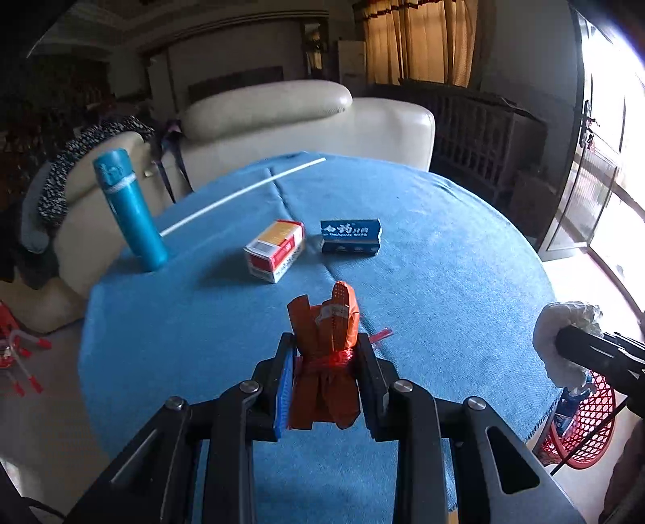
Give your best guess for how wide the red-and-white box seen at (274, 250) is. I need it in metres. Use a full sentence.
Edge to edge, the red-and-white box seen at (274, 250) spans 0.061 meters.

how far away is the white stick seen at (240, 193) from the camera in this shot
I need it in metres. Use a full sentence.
The white stick seen at (240, 193) lies at roughly 0.557 meters from the camera.

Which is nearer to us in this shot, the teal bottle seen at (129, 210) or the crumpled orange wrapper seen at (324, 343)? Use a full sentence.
The teal bottle seen at (129, 210) and the crumpled orange wrapper seen at (324, 343) differ in depth, and the closer of them is the crumpled orange wrapper.

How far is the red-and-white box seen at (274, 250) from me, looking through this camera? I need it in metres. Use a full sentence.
Seen from the camera, the red-and-white box seen at (274, 250) lies at a depth of 0.313 meters.

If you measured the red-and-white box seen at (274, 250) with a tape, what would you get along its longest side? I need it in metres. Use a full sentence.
Taking its longest dimension, the red-and-white box seen at (274, 250) measures about 0.099 meters.

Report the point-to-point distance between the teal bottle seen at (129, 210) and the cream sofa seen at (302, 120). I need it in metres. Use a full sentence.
The vector from the teal bottle seen at (129, 210) to the cream sofa seen at (302, 120) has a length of 0.570 meters.

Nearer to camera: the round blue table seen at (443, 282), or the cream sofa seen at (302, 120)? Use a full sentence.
From the camera's viewpoint, the closer of the round blue table seen at (443, 282) and the cream sofa seen at (302, 120) is the round blue table.

